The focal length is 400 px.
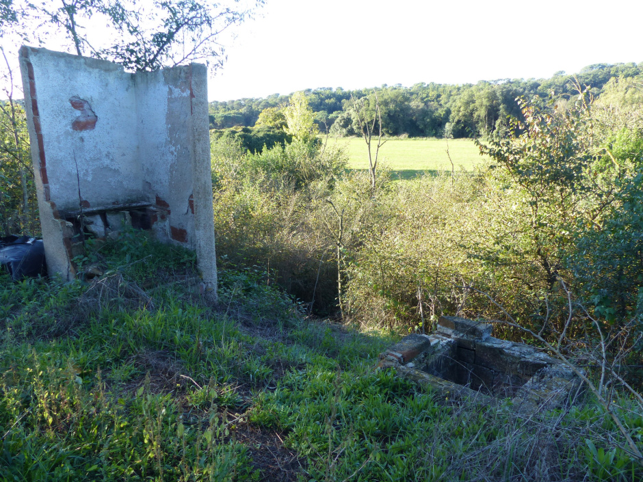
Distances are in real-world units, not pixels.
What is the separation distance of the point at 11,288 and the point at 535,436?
16.5 ft

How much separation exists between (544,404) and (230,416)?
2067 mm

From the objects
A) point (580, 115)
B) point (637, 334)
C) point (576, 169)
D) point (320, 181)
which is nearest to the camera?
point (637, 334)

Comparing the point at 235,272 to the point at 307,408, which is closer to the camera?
the point at 307,408

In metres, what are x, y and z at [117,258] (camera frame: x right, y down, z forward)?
(-2.42, 0.21, 4.82)

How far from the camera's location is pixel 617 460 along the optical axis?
2154 millimetres

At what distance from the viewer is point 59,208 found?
469cm

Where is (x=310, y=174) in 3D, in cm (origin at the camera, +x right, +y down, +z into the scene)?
(-40, -248, 1514)

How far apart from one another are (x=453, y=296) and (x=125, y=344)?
15.5ft

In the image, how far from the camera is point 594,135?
27.6ft

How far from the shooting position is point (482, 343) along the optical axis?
14.5 feet

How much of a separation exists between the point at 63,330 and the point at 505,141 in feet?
20.2

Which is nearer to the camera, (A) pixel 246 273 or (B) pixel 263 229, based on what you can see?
(A) pixel 246 273

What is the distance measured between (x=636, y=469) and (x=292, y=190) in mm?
11055

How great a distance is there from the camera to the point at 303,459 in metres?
2.53

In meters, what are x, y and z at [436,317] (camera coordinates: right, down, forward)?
(1.76, 1.18, 6.23)

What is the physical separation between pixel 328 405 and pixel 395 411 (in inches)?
18.7

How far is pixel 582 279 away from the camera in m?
5.11

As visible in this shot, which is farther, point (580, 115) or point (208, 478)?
point (580, 115)

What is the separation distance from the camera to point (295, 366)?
365 centimetres

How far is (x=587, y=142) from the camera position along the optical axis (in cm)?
712

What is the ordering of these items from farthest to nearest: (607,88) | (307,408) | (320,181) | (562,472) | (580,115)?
1. (607,88)
2. (320,181)
3. (580,115)
4. (307,408)
5. (562,472)

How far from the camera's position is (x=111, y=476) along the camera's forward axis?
2.11m
